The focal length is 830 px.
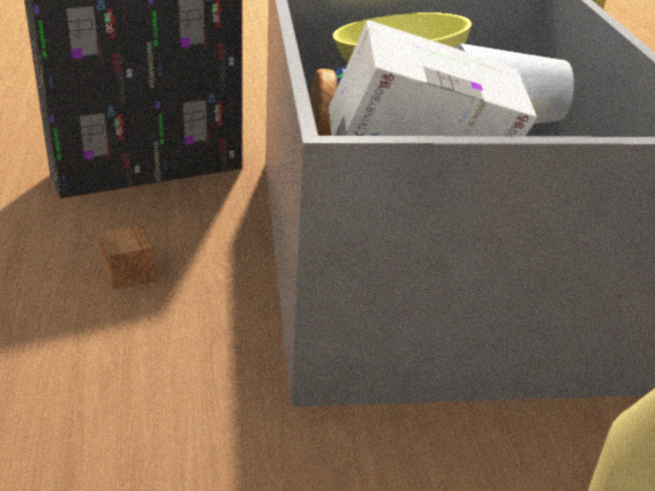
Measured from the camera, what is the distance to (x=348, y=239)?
1.811ft

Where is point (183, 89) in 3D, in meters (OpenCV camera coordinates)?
(-0.148, -0.161, 0.866)

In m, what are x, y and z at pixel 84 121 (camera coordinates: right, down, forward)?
(-0.243, -0.124, 0.836)

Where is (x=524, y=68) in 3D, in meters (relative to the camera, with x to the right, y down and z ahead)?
(0.157, -0.141, 0.676)

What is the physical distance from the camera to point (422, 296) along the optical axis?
58.5cm

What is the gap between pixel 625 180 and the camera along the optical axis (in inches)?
21.68

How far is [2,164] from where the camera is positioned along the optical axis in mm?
923

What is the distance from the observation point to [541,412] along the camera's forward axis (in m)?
0.64

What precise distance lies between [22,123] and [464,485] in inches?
27.99

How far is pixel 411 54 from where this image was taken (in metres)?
0.57

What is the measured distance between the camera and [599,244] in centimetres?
57.7

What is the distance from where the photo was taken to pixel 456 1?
34.44 inches

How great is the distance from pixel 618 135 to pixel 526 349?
0.23 meters

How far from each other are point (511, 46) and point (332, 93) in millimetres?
285

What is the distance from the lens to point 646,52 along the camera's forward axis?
2.249ft
